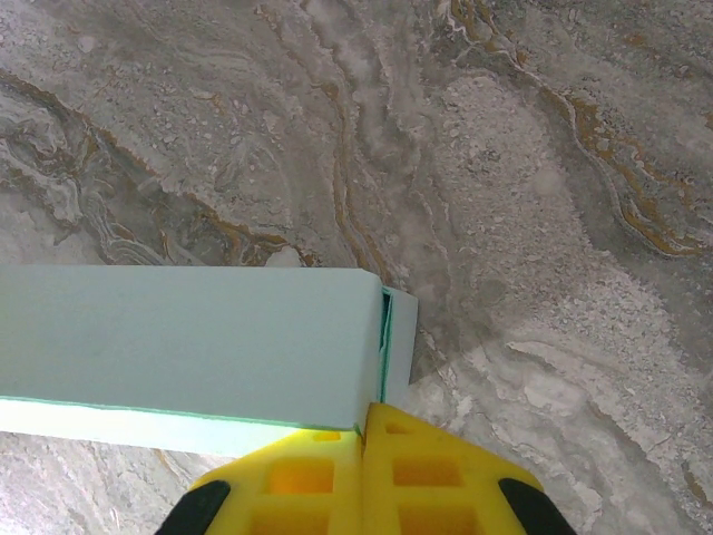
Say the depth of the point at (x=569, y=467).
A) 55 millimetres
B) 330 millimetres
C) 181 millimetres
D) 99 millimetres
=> C) 181 millimetres
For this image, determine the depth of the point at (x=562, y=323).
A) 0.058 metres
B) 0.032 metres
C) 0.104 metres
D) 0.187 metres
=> D) 0.187 metres
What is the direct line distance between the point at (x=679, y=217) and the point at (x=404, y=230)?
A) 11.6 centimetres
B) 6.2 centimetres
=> A) 11.6 centimetres
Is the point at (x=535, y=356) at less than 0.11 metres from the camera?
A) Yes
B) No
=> B) No
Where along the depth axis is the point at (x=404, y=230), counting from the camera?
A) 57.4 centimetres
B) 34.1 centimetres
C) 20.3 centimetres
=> C) 20.3 centimetres
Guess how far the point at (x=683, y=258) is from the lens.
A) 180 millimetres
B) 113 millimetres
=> A) 180 millimetres
